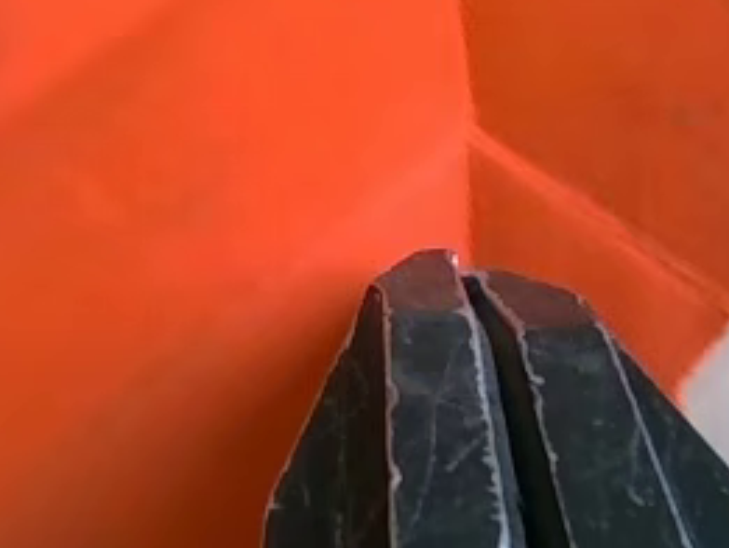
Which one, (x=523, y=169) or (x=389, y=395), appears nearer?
(x=389, y=395)

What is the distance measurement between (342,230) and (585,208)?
0.025 m

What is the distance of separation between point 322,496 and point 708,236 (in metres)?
0.058

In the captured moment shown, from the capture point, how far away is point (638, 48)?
0.116m

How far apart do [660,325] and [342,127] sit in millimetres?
38

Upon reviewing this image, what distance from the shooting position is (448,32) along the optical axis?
0.396 ft

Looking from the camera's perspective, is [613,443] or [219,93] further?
[219,93]

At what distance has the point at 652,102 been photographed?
114mm

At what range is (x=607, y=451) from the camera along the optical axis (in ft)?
0.223

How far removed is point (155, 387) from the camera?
103 mm

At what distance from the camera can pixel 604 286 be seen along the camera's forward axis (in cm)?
10.9

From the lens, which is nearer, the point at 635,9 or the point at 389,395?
the point at 389,395

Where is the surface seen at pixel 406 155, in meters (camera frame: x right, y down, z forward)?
(0.004, -0.013, 0.114)

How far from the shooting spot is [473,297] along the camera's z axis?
88 mm

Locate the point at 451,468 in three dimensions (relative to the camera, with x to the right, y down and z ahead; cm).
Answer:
(0.5, 1.1, 6.6)

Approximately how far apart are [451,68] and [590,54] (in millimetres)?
15

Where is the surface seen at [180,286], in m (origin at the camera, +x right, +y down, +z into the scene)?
(-0.018, 0.001, 0.107)

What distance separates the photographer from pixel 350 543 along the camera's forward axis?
0.211 ft

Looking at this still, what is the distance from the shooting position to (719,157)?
112 mm
